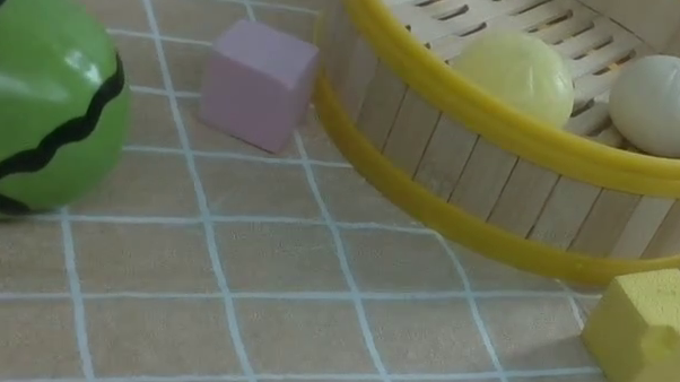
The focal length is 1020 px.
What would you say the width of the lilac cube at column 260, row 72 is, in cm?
The lilac cube at column 260, row 72: about 4.2 centimetres.
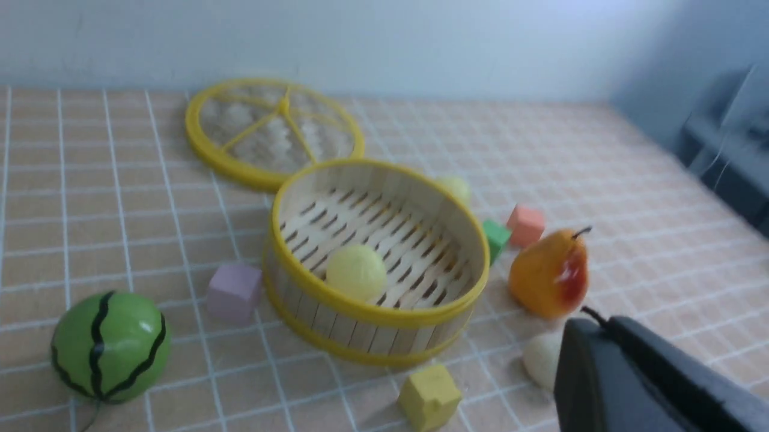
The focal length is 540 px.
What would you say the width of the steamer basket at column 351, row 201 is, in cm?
The steamer basket at column 351, row 201: about 20.7 centimetres.
